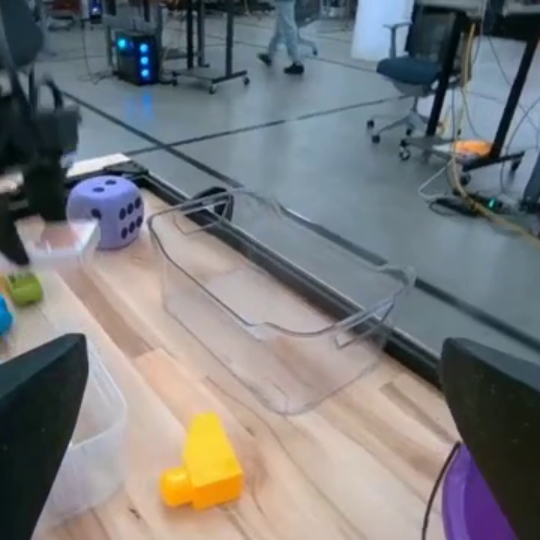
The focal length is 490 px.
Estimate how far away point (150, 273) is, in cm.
63.8
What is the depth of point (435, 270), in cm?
230.1
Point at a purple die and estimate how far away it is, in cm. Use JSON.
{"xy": [105, 201], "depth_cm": 65.0}
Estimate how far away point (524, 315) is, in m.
2.024
